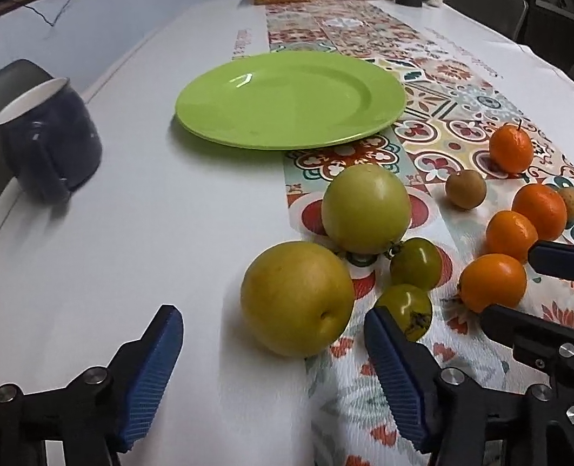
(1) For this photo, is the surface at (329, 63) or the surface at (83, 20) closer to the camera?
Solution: the surface at (329, 63)
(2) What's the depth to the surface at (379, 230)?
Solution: 162 mm
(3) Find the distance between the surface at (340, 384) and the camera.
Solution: 137 mm
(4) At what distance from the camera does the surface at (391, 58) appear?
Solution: 401 mm
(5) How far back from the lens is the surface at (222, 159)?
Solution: 254 mm
